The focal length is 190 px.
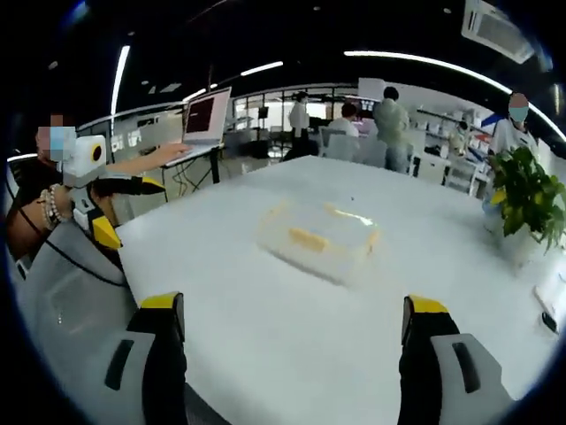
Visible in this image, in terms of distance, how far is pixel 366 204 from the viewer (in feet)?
1.773

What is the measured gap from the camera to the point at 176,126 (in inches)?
171.88

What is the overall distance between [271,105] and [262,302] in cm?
583.5

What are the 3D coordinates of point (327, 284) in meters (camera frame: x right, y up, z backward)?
(0.058, -0.106, -0.274)

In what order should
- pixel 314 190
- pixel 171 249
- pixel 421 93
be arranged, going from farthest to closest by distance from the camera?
pixel 421 93, pixel 314 190, pixel 171 249

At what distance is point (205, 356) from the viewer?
160mm

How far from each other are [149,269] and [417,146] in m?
3.599

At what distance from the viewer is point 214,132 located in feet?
2.197

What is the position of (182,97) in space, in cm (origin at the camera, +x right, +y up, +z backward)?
(-338.0, 371.2, -428.5)

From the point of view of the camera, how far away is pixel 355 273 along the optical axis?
0.295m

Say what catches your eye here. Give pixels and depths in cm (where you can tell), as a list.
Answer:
- laptop [205,115]: 68.9 cm
- table [265,345]: 18.4 cm
- grey mesh chair [62,292]
- potted plant [526,199]
- container [320,234]

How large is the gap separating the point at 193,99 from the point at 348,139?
120.6 centimetres

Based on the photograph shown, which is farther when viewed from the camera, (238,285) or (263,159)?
(263,159)

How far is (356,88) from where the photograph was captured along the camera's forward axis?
4.079 m

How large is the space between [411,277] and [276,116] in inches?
224.92

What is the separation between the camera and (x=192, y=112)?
28.97 inches

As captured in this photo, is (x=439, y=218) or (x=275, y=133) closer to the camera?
(x=439, y=218)

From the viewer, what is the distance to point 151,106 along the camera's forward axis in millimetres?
3729
